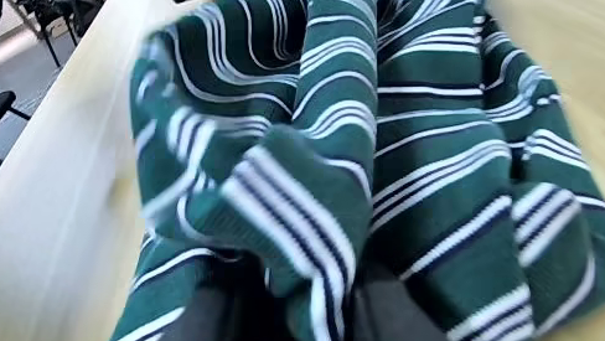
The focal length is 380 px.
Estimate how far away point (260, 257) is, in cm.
8.0
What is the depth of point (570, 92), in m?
0.15
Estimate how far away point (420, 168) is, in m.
0.12
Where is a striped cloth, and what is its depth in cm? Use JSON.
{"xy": [329, 120], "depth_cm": 10.1}
